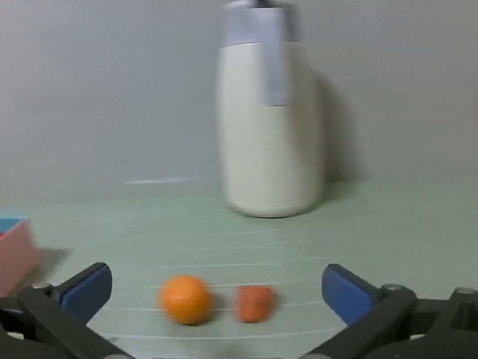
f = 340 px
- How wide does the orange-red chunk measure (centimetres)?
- 3.2 cm
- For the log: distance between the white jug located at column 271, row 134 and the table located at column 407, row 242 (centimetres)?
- 19.2 cm
